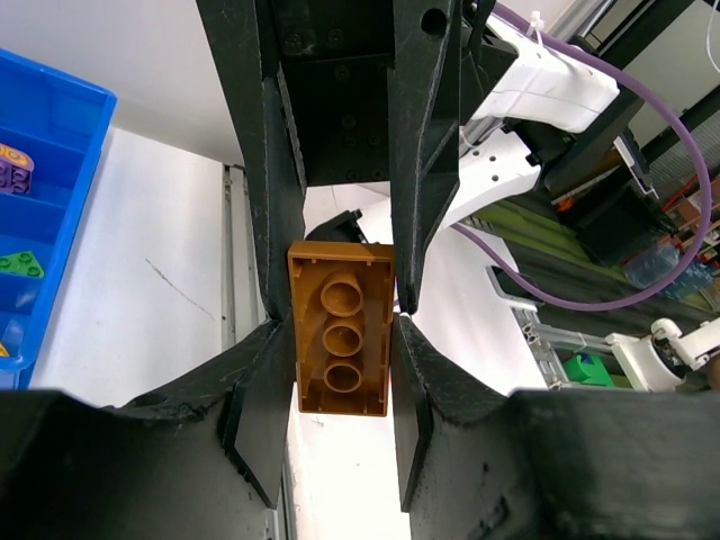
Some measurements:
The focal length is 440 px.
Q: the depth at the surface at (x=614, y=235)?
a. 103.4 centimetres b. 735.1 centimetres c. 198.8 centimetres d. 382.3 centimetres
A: d. 382.3 centimetres
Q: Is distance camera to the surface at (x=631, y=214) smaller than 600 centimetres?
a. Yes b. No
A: a. Yes
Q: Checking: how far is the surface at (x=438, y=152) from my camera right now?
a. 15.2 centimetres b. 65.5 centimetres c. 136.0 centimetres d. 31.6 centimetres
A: a. 15.2 centimetres
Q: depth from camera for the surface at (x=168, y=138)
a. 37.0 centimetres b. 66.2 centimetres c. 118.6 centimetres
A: b. 66.2 centimetres
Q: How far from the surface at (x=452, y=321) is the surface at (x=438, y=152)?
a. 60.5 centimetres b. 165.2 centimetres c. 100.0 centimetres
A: a. 60.5 centimetres
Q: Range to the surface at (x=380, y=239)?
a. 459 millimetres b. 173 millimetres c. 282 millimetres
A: a. 459 millimetres
